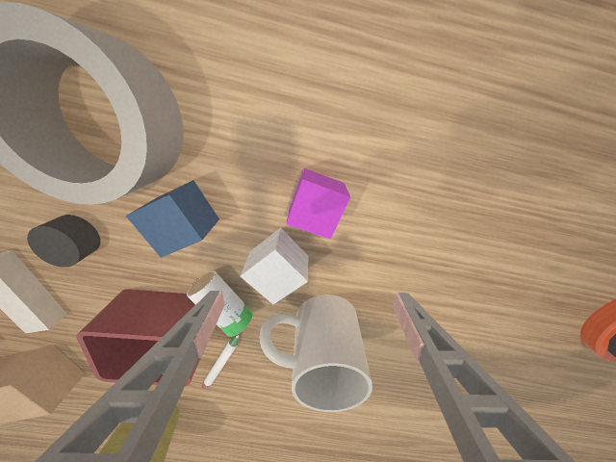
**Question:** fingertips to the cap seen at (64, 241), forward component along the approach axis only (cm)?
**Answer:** 9.1

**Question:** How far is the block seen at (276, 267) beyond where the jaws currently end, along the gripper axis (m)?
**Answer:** 0.076

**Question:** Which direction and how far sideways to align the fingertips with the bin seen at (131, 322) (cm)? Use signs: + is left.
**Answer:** +16.3

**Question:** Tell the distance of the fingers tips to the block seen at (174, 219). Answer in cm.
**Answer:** 12.5

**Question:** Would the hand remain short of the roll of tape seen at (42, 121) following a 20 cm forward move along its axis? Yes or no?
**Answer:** No.

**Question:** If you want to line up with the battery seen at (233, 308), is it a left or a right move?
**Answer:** left

